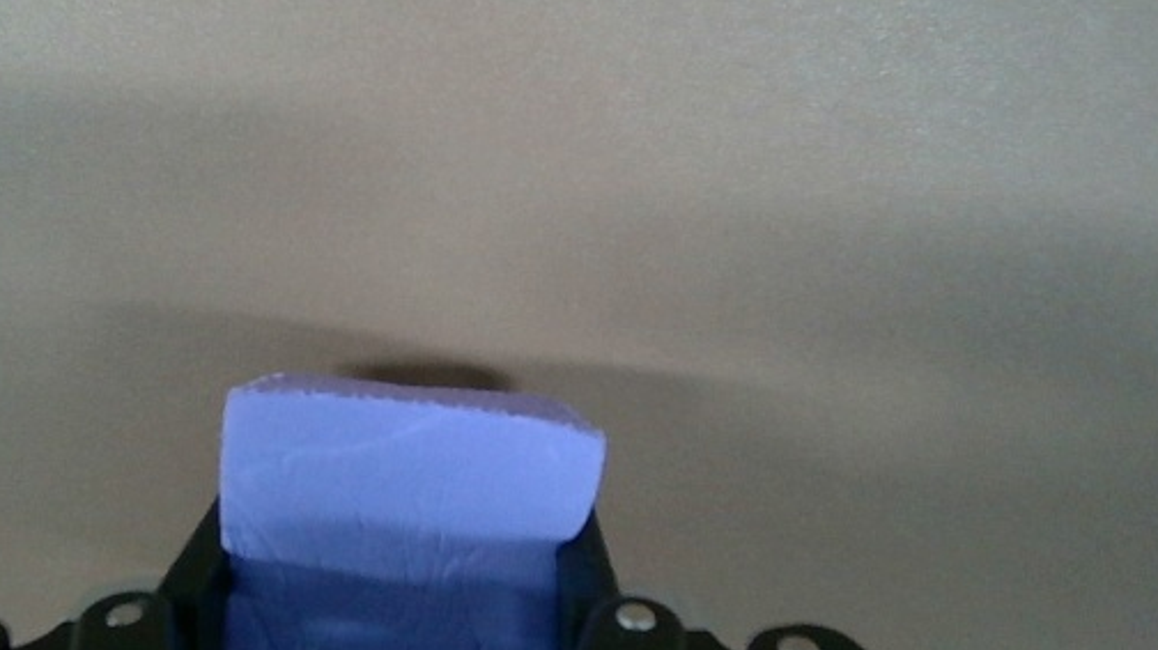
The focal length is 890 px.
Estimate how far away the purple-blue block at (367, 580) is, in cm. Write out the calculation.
Actual span ≈ 4.6 cm
Edge pixels: (236, 571), (554, 595)
Span in pixels = sqrt((554 - 236)^2 + (595 - 571)^2) = 319 px
Distance = focal length * actual span / span in pixels = 890 * 4.6 / 319 = 12.8 cm
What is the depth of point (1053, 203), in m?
0.198
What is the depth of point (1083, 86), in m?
0.194
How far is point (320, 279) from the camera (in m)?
0.204
